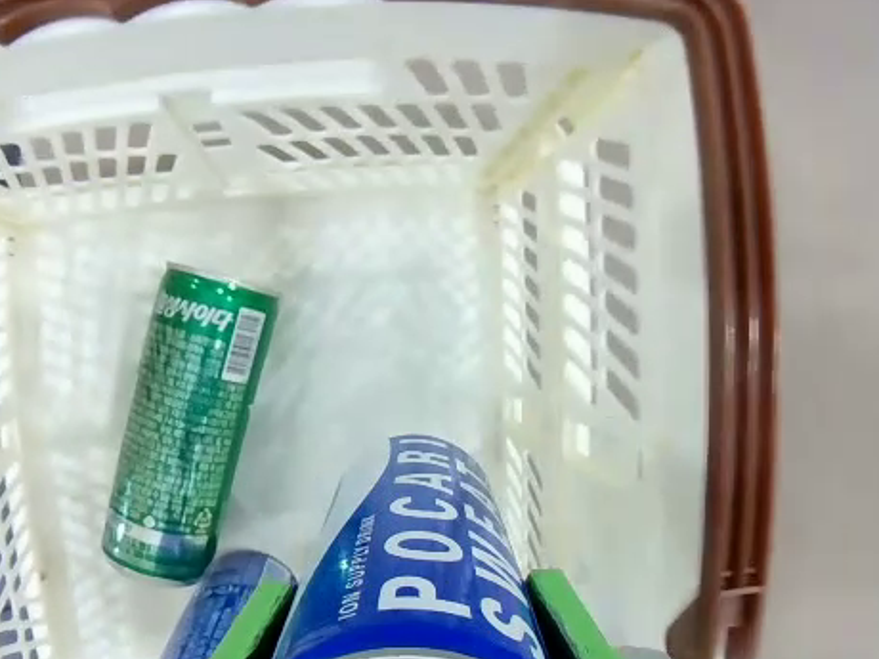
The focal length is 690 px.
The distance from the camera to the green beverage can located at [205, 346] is 26cm.
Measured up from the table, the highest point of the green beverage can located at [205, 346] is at 5cm.
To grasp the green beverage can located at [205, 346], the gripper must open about 5cm.
